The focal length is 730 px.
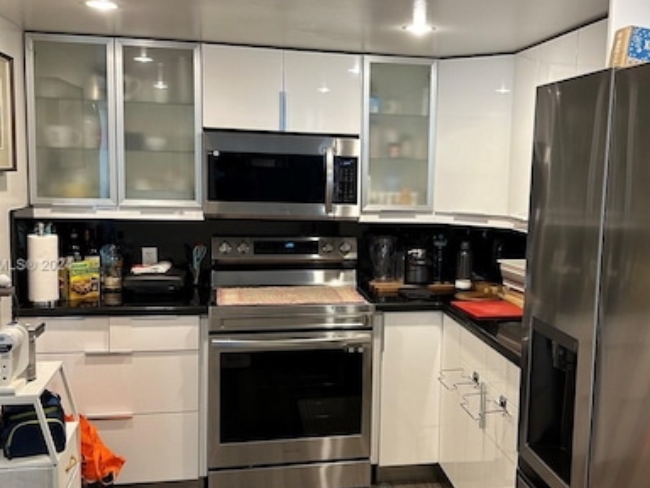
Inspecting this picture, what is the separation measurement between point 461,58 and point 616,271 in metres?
2.44

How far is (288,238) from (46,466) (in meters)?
1.77

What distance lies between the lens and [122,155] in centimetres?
353

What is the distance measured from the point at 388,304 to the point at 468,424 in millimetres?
692

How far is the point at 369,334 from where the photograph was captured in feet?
11.3

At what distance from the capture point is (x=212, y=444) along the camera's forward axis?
3.40 meters

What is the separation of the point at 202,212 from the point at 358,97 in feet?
3.12

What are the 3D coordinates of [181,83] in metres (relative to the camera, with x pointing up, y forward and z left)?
(0.76, 3.57, 0.67)

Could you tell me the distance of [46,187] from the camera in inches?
138

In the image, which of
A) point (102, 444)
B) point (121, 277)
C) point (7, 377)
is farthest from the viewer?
point (121, 277)

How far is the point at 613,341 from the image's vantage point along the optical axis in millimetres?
1365

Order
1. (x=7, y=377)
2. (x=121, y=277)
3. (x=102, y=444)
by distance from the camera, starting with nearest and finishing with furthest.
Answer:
(x=7, y=377)
(x=102, y=444)
(x=121, y=277)

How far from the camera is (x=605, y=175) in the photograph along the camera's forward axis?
4.65 feet

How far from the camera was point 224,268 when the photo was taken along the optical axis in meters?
3.84

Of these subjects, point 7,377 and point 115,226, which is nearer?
point 7,377

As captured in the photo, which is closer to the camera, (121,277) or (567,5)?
(567,5)

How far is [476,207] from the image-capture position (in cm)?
358

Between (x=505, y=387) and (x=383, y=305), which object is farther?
(x=383, y=305)

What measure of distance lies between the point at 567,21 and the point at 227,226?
2.01 m

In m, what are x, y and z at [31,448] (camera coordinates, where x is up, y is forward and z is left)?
(-0.67, 2.46, 0.95)

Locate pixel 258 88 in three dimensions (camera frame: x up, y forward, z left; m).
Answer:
(0.74, 3.54, 0.31)

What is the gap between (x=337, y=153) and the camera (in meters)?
3.56

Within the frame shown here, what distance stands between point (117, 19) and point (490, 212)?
6.13ft
